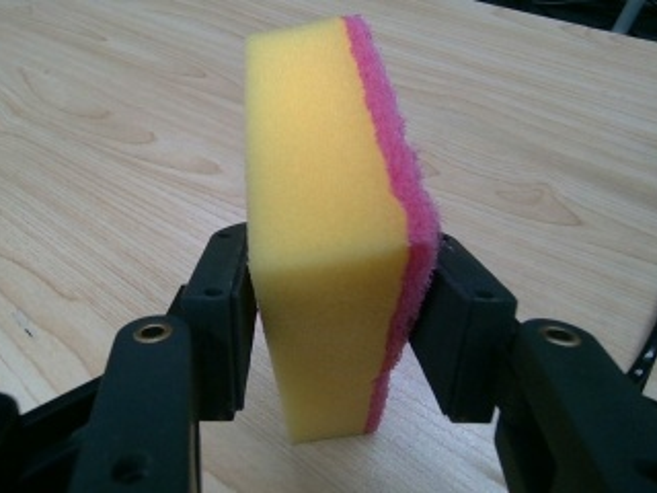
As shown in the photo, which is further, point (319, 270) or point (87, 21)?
point (87, 21)

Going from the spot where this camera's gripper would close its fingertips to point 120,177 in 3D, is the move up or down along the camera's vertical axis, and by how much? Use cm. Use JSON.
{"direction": "up", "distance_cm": 4.3}

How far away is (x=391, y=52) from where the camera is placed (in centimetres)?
29.5

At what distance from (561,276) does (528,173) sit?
6.0 centimetres

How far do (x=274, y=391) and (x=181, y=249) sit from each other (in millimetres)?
80

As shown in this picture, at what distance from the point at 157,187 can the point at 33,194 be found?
0.221 feet

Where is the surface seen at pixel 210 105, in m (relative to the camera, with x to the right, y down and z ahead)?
(-0.072, -0.085, 0.264)

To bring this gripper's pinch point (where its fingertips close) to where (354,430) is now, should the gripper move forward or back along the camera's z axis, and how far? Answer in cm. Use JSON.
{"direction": "forward", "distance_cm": 3.3}

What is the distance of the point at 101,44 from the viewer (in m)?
0.31

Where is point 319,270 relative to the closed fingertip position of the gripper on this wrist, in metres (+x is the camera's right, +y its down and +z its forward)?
(-0.001, -0.003, -0.044)

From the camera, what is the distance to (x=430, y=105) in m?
0.26

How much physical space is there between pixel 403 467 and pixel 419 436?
12 mm

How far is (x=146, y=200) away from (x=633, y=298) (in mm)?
220

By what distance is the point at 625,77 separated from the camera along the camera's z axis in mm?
275

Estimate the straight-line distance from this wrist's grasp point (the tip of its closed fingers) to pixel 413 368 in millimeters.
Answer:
74

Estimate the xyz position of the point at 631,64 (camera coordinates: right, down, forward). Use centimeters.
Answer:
(18.2, -11.0, 28.3)

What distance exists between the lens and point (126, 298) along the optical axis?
186 millimetres

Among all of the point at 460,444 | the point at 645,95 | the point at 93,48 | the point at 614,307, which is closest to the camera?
the point at 460,444

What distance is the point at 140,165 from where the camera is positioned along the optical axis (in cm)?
23.5

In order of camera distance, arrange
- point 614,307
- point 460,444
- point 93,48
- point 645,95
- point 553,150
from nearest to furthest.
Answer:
point 460,444, point 614,307, point 553,150, point 645,95, point 93,48

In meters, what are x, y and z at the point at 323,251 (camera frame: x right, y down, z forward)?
(-0.001, 0.001, 0.068)

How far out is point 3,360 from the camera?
0.555ft

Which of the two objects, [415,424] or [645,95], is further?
[645,95]

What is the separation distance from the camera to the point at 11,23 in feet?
1.10

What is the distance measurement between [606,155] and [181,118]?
0.23 metres

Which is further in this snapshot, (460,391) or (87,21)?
(87,21)

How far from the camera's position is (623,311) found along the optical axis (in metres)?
0.18
